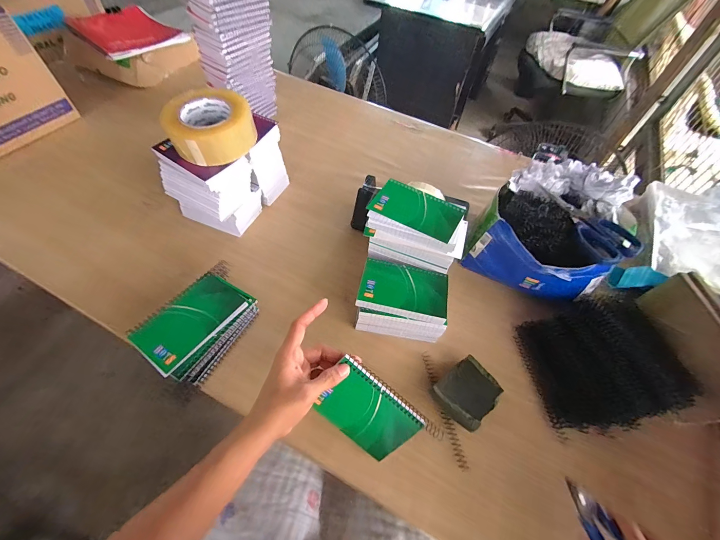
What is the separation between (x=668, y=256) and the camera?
1.864 ft

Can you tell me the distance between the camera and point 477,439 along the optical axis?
1.390ft

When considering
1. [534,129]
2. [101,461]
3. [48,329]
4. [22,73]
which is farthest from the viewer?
[534,129]

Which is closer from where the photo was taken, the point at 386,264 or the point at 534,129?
the point at 386,264

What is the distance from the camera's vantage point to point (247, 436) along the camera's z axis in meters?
0.306

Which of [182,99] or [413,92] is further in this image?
[413,92]

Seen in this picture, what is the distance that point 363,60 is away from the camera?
2392 millimetres

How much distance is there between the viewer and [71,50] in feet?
3.368

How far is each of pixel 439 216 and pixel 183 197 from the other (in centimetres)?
46.2

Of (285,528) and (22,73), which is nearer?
(285,528)

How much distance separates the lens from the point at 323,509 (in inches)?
21.34

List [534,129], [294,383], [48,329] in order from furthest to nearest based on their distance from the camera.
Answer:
[534,129] > [48,329] > [294,383]

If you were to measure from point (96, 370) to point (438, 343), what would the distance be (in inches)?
60.34

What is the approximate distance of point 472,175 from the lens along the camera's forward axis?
783 millimetres

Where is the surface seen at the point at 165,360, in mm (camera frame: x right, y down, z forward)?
(-245, 114, 393)

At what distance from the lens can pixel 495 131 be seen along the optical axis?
97.34 inches

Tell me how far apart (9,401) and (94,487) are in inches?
27.63

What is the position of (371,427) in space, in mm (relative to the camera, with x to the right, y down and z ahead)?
(14, 191, 380)

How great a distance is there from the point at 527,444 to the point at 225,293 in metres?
0.470

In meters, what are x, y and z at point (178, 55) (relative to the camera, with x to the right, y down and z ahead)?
(-0.561, -0.663, 0.968)

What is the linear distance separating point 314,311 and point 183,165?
37.0 centimetres

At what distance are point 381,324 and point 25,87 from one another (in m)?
0.952

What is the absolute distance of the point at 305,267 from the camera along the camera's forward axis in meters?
0.587
